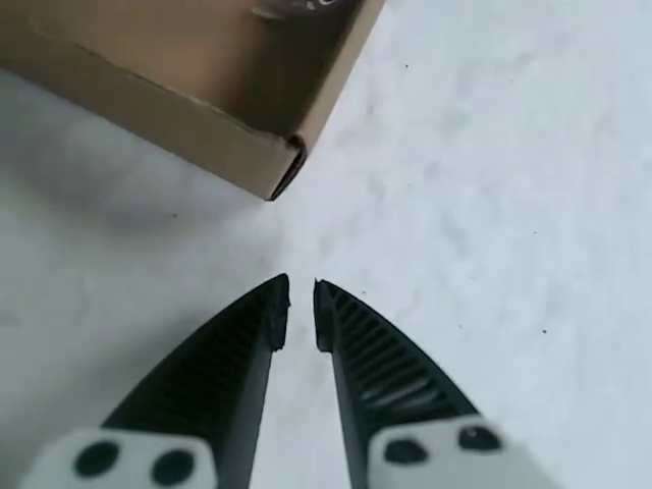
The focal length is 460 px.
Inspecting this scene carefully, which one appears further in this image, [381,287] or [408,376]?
[381,287]

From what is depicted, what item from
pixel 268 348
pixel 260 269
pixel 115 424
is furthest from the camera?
pixel 260 269

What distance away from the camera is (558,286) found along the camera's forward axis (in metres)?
0.188

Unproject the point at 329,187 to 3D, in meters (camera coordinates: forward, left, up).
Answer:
(0.169, 0.002, 0.021)

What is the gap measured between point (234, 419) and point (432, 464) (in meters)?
0.036

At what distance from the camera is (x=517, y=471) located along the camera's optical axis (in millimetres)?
75

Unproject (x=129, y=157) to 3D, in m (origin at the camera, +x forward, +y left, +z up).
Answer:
(0.154, 0.069, 0.029)

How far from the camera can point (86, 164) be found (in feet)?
0.491

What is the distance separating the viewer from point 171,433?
8.2cm

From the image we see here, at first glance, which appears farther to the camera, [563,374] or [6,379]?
[563,374]

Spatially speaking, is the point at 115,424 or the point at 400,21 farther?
the point at 400,21

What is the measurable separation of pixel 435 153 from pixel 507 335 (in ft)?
0.251

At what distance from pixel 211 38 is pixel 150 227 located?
74mm

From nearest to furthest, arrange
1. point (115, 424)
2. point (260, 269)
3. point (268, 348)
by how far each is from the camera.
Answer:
1. point (115, 424)
2. point (268, 348)
3. point (260, 269)

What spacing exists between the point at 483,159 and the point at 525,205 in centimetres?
2.6

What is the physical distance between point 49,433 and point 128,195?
0.075 metres

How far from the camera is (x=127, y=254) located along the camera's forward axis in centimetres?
14.9

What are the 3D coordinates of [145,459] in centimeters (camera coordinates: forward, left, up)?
(7.5, 3.1, -3.5)

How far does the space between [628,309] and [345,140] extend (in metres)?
0.141

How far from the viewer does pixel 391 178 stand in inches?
6.90

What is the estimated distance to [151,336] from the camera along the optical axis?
0.147 meters

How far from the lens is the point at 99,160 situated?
151mm

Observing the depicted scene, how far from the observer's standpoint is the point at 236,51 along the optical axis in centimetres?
17.0
